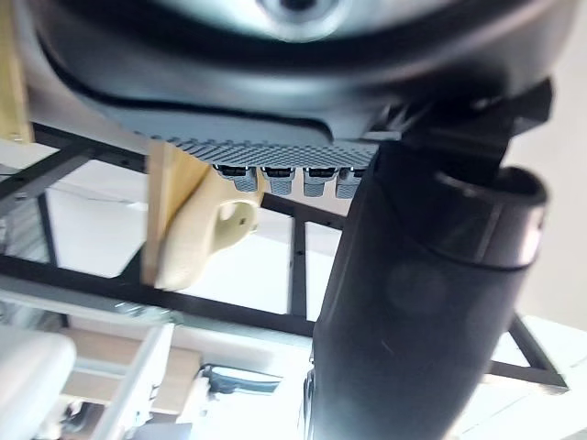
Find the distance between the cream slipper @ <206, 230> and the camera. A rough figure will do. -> The camera sees the cream slipper @ <206, 230> at a depth of 0.25 m.
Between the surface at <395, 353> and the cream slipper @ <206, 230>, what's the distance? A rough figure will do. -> The cream slipper @ <206, 230> lies at a distance from the surface at <395, 353> of about 0.23 m.
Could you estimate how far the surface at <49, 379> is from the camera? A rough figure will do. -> Judging by eye, the surface at <49, 379> is 0.85 m from the camera.
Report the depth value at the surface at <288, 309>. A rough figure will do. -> From the viewpoint of this photo, the surface at <288, 309> is 0.30 m away.
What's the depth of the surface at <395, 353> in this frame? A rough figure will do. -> From the lens, the surface at <395, 353> is about 0.05 m away.
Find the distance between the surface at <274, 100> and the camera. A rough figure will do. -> The camera is separated from the surface at <274, 100> by 0.05 m.
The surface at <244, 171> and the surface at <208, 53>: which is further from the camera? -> Of the surface at <244, 171> and the surface at <208, 53>, the more remote from the camera is the surface at <244, 171>.
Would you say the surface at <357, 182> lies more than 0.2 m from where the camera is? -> No
